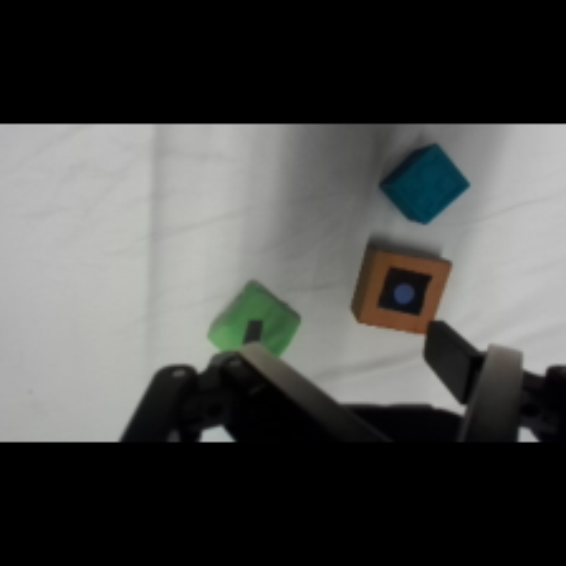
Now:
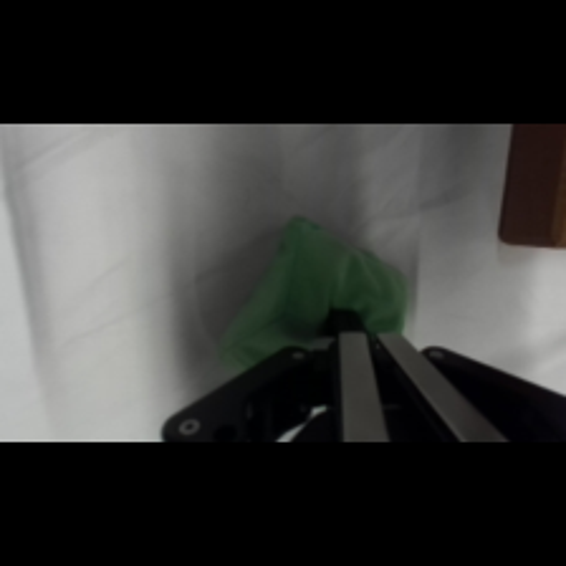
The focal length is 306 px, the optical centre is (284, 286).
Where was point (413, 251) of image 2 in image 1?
[306, 307]
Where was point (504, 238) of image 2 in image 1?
[352, 310]
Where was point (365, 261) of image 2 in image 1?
[276, 310]
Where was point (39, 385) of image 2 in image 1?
[128, 330]
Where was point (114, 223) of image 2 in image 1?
[174, 269]
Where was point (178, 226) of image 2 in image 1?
[200, 275]
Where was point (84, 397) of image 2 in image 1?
[146, 340]
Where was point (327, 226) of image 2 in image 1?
[267, 288]
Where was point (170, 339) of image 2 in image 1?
[188, 323]
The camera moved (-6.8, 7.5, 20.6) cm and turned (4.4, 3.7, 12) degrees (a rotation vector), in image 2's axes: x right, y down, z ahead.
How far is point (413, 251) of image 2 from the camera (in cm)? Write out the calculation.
Same point in image 1: (306, 307)
Lens distortion: small
Without the rotation = (306, 307) rotated by (-4.4, -3.7, -12) degrees = (293, 328)
Disparity in x = 293 - 413 = -120 px
Pixels from centre = 293 - 284 = 9 px
Depth = (focal length * move right - pixels from centre * move ahead) / disparity = (306 * (-6.8) - 9 * 20.6) / (-120) = (-2080.8 - 185.4) / (-120) = -2266.2 / (-120) = 18.9 cm
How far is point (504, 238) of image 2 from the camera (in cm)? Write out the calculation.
Same point in image 1: (352, 310)
Lens distortion: small
Without the rotation = (352, 310) rotated by (-4.4, -3.7, -12) degrees = (338, 321)
Disparity in x = 338 - 504 = -166 px
Pixels from centre = 338 - 284 = 54 px
Depth = (focal length * move right - pixels from centre * move ahead) / disparity = (306 * (-6.8) - 54 * 20.6) / (-166) = (-2080.8 - 1112.4) / (-166) = -3193.2 / (-166) = 19.2 cm
